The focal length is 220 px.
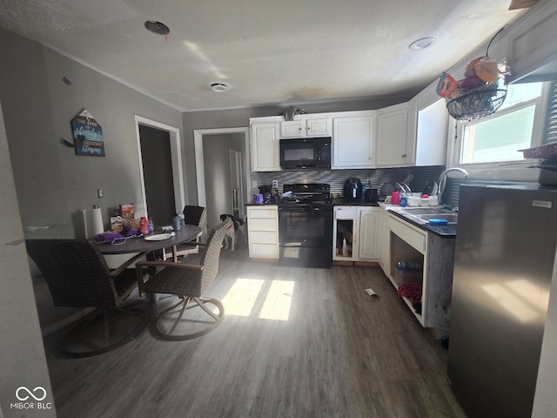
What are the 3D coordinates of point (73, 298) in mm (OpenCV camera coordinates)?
(-1441, 627, 1560)

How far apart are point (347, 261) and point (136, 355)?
8.36ft

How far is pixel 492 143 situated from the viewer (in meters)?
1.92

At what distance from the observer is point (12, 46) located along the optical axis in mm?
1634

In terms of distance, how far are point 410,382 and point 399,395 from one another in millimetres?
131

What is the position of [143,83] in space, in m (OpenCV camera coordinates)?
(-1.57, -1.46, 2.57)

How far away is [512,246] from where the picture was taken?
0.88 m

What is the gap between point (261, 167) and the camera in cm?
340

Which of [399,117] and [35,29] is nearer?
[35,29]

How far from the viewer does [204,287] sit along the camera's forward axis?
177cm

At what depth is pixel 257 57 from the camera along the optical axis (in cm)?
204

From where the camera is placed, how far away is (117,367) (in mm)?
1517

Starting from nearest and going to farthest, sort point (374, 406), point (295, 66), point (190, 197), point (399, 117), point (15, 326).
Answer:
1. point (15, 326)
2. point (374, 406)
3. point (295, 66)
4. point (399, 117)
5. point (190, 197)

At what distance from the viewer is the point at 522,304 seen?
2.73ft

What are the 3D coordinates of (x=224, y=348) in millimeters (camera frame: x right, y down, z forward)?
(-409, 1051, 1669)

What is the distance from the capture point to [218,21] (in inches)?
60.5

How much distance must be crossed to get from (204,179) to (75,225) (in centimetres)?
214

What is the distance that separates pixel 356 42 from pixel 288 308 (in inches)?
95.6

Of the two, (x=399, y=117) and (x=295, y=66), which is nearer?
(x=295, y=66)

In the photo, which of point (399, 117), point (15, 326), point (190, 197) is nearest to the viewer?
point (15, 326)

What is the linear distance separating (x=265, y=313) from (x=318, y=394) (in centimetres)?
87

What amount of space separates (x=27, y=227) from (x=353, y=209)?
127 inches

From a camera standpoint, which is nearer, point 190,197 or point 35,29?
point 35,29
